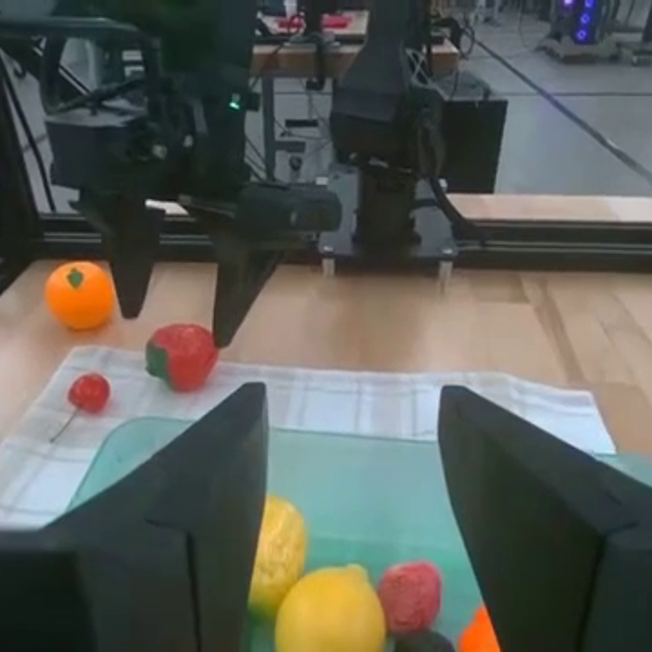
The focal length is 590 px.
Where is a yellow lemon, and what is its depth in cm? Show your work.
Location: (330, 618)
Edges: (279, 608), (381, 608)
Size in pixels = 381 - 279 = 102 px
Actual size ≈ 4.1 cm
Depth = focal length × actual size / size in pixels = 590 × 4.1 / 102 = 23.7 cm
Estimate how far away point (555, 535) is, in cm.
6.7
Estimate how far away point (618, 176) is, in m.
3.093
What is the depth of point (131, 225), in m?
0.360
